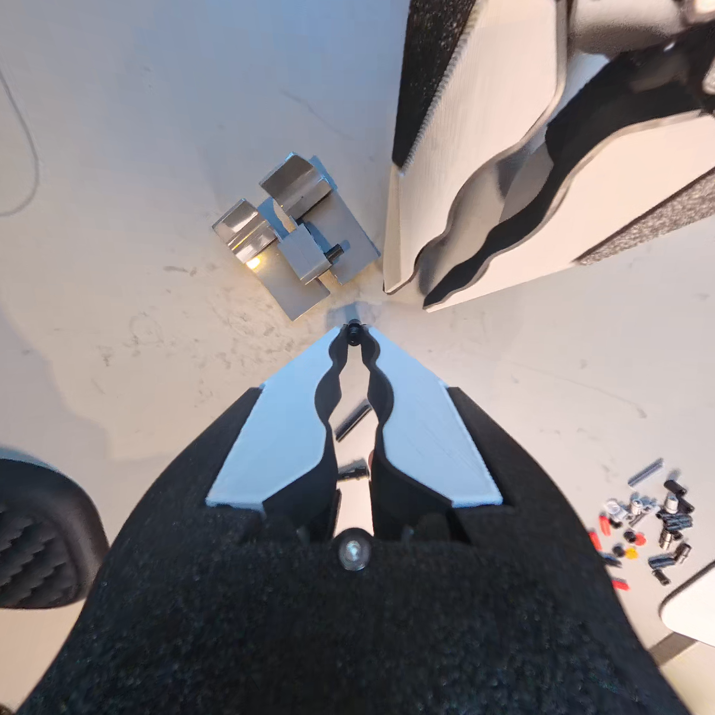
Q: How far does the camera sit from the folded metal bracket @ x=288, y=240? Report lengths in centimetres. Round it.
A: 14 centimetres.
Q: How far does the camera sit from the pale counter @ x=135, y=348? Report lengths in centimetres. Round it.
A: 17 centimetres.
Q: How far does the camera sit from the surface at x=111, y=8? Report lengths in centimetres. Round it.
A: 12 centimetres.
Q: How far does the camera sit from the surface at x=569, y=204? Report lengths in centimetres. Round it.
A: 8 centimetres.
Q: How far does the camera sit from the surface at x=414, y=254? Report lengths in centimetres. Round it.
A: 11 centimetres.
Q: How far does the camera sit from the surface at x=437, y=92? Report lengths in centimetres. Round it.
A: 7 centimetres.
